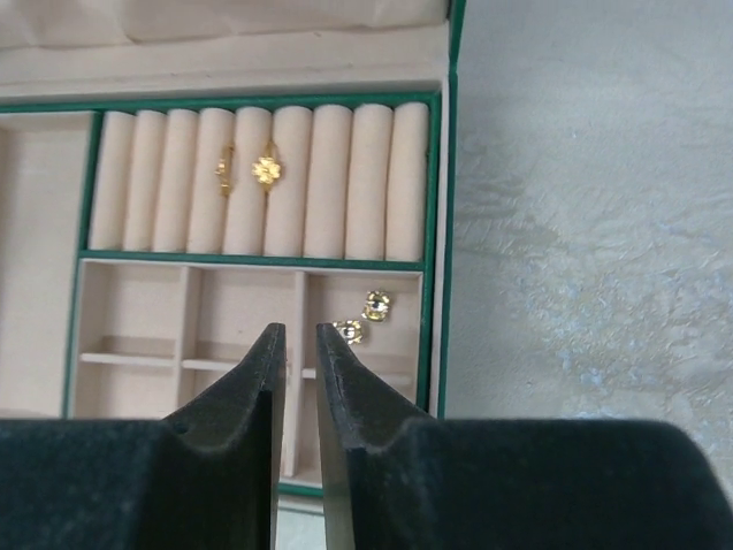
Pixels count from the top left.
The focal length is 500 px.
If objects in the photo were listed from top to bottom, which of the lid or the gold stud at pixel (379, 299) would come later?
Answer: The gold stud.
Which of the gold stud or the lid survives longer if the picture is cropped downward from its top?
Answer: The gold stud.
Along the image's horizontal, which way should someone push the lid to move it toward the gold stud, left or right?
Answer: Right.
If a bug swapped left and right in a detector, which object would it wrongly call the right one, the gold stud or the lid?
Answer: The lid.
